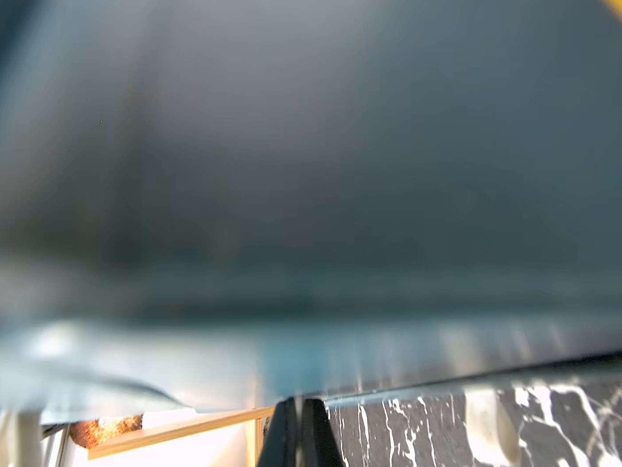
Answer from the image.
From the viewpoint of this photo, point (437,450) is 19.0 centimeters away.
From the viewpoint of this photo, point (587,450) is 11.7 centimeters away.
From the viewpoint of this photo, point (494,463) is 15.2 centimeters away.
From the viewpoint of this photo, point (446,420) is 18.5 centimeters away.
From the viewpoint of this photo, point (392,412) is 23.8 centimeters away.
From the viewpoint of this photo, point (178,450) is 54.3 centimeters away.
